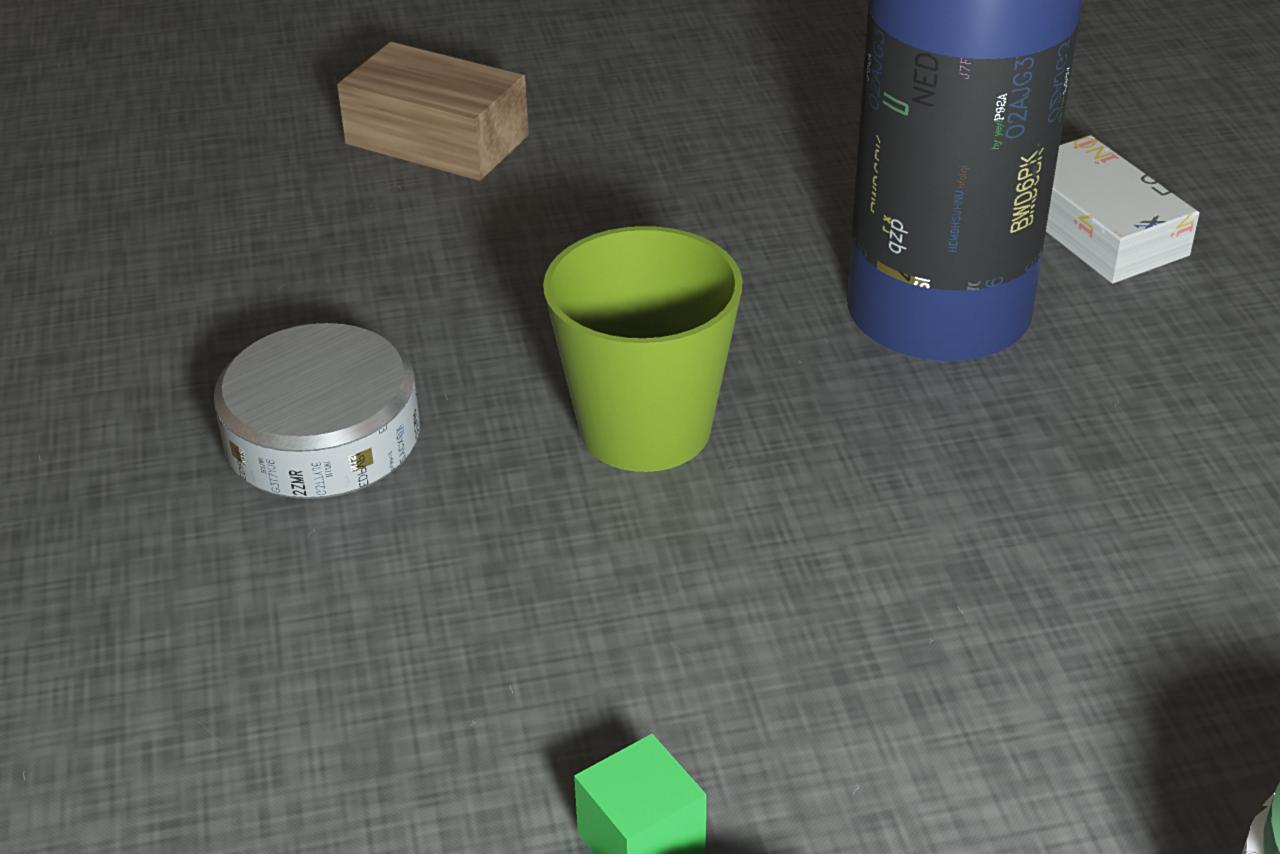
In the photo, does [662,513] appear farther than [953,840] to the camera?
Yes

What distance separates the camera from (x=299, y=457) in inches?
29.15

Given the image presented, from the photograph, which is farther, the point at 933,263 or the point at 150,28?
the point at 150,28

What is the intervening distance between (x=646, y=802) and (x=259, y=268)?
404mm

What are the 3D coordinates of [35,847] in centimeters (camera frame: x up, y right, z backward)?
(-14.6, -21.0, -62.6)

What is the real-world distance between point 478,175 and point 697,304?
21.6 cm

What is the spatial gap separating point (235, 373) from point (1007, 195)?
13.37 inches

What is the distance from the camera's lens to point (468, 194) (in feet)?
3.080

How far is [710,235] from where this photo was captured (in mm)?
907

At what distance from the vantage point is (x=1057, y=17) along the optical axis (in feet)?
2.377

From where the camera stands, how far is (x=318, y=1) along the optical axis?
110.7 centimetres

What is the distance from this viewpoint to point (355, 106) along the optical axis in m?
0.958

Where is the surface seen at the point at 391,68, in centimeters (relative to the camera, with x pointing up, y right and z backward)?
(19.2, -13.3, -96.6)

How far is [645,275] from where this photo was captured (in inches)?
30.78

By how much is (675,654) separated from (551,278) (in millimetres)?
166

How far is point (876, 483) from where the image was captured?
30.05 inches

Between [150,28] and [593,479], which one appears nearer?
[593,479]
